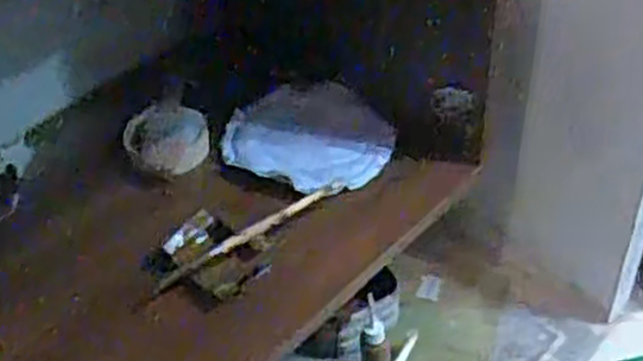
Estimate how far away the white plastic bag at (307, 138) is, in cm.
95.8
